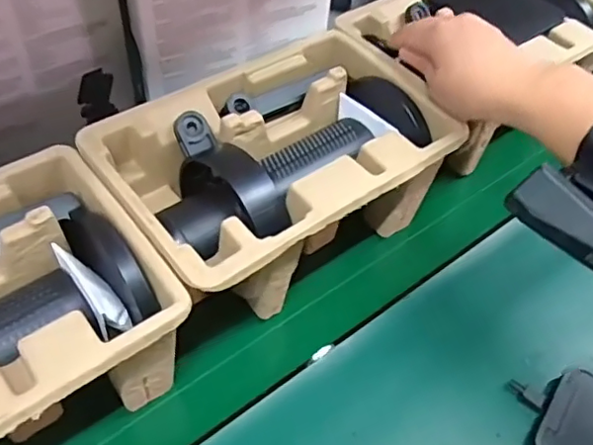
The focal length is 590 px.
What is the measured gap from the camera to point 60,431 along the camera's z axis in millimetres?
361

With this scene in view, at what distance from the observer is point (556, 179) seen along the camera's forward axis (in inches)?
13.02

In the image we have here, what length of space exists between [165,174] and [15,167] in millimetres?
99

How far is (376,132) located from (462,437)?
217 mm

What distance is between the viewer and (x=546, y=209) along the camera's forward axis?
335mm

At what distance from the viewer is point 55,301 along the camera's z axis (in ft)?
1.063

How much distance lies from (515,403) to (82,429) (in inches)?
11.02

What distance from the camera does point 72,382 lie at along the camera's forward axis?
10.64 inches

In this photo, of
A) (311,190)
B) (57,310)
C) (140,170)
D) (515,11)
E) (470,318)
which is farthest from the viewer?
(515,11)

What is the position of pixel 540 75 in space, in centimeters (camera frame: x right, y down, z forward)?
(14.5, -8.7, 34.9)

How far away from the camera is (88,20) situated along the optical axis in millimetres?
406

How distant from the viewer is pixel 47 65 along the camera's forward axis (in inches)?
16.07

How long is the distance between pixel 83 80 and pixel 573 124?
1.107 ft

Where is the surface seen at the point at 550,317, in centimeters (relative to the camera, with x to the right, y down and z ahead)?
(19.0, 7.1, 43.8)

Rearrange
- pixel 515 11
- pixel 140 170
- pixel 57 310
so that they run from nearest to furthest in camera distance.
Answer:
1. pixel 57 310
2. pixel 140 170
3. pixel 515 11

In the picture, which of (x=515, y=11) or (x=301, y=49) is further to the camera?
(x=515, y=11)

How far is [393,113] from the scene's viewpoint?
1.391 feet

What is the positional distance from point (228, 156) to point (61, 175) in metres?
0.104

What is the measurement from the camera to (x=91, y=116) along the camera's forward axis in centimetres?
45.8

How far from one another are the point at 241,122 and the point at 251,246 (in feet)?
0.346

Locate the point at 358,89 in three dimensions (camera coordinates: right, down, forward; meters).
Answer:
(0.047, -0.101, 0.446)

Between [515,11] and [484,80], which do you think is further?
[515,11]

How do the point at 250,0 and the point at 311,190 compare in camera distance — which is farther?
the point at 250,0
